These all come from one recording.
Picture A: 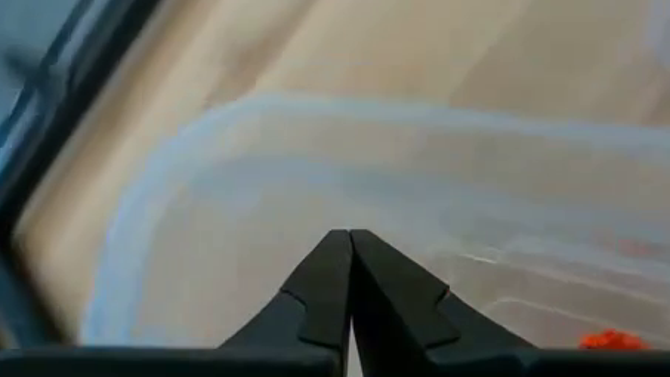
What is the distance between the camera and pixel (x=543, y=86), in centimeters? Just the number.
20

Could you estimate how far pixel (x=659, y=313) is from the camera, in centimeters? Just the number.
18

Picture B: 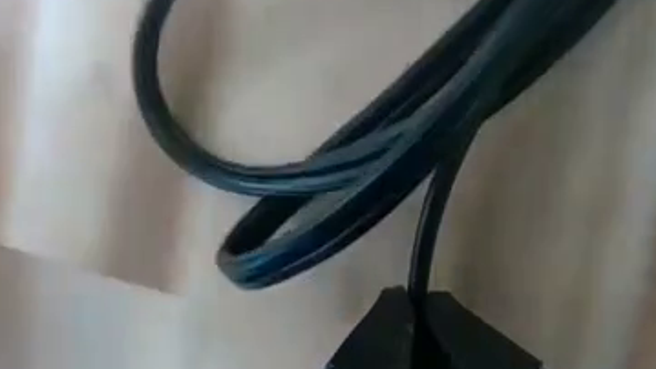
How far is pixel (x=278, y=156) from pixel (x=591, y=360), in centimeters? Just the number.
7

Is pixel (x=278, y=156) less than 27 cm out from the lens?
Yep.

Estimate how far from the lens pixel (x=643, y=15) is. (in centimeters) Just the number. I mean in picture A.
19

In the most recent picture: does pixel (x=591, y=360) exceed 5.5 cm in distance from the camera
Yep.

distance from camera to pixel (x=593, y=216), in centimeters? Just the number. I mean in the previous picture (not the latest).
19

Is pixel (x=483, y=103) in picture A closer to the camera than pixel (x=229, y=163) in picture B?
Nope.

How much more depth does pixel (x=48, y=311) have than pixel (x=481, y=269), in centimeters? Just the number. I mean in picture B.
2

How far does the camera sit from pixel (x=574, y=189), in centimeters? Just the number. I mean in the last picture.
11

